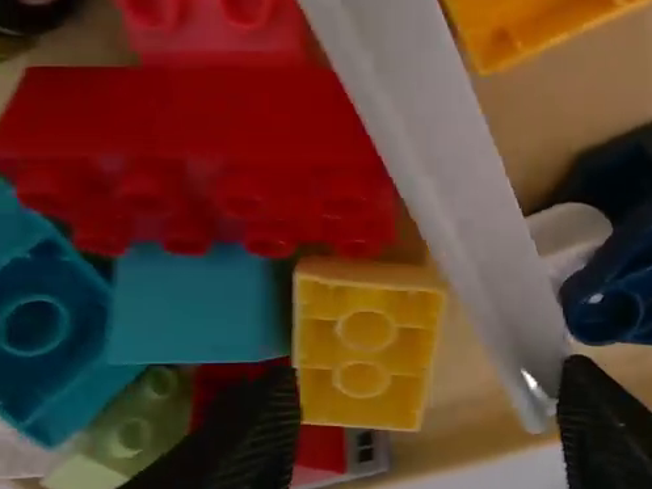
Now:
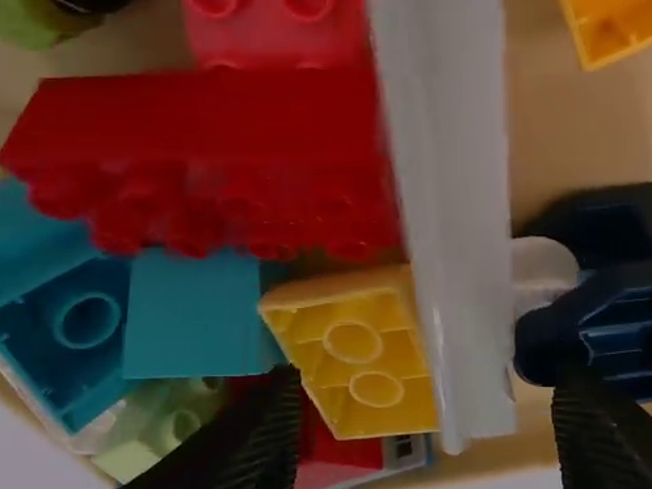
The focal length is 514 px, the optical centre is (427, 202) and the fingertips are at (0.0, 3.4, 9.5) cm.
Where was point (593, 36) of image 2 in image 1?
[487, 45]
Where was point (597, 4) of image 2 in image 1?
[491, 15]
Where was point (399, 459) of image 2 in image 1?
[360, 464]
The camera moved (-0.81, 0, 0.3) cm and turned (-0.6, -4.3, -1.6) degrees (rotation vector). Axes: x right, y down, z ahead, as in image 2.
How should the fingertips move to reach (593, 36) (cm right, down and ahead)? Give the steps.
In image 1: (487, 45)
Lens distortion: small
Without the rotation = (487, 45) rotated by (0.6, 4.3, 1.6) degrees = (531, 39)
Parallax in x = 531 - 593 = -62 px
Pixels from centre = 531 - 427 = 104 px
Depth = (focal length × move right - pixels from centre × move ahead) / parallax = (514 × (-0.81) - 104 × 0.3) / (-62) = (-416.34 - 31.2) / (-62) = -447.54 / (-62) = 7.2 cm
Right of the camera = (x - centre x) × depth / focal length = (593 - 427) × 7.2 / 514 = 2.3 cm
Down from the camera = (y - centre y) × depth / focal length = (36 - 202) × 7.2 / 514 = -2.3 cm
Offset = (right, down, depth) - fingertips = (2.3, -2.3, 7.2) - (0.0, 3.4, 9.5) = (2.3, -5.7, -2.3) cm
Between the fingers? no
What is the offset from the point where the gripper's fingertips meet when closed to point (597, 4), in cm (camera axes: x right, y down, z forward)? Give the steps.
In image 1: (491, 15)
Lens distortion: small
Without the rotation = (491, 15) rotated by (0.6, 4.3, 1.6) degrees = (536, 9)
Parallax in x = 536 - 597 = -61 px
Pixels from centre = 536 - 427 = 109 px
Depth = (focal length × move right - pixels from centre × move ahead) / parallax = (514 × (-0.81) - 109 × 0.3) / (-61) = (-416.34 - 32.7) / (-61) = -449.04 / (-61) = 7.4 cm
Right of the camera = (x - centre x) × depth / focal length = (597 - 427) × 7.4 / 514 = 2.4 cm
Down from the camera = (y - centre y) × depth / focal length = (4 - 202) × 7.4 / 514 = -2.9 cm
Offset = (right, down, depth) - fingertips = (2.4, -2.9, 7.4) - (0.0, 3.4, 9.5) = (2.4, -6.3, -2.1) cm
Between the fingers? no
